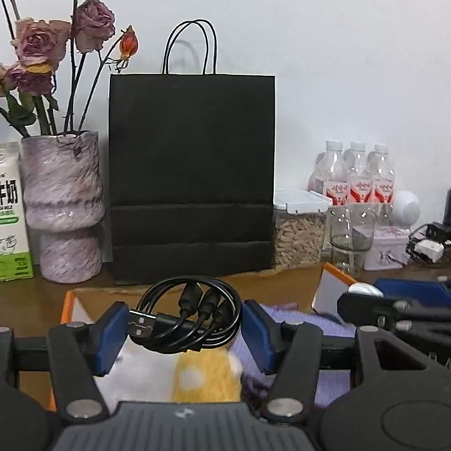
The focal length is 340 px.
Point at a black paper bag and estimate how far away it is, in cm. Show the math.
Location: (191, 178)
Endpoints: (107, 179), (273, 179)
Apparent size = 273 - 107 = 166 px
True size ≈ 25.6 cm
Depth = focal length · true size / apparent size = 340 · 25.6 / 166 = 52.4 cm
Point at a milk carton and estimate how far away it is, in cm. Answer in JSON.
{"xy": [5, 213], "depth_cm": 51.6}
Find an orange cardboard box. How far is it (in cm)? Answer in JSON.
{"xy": [70, 300], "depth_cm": 34.5}
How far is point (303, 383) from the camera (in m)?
0.068
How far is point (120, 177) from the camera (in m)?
0.508
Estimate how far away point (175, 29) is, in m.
0.536
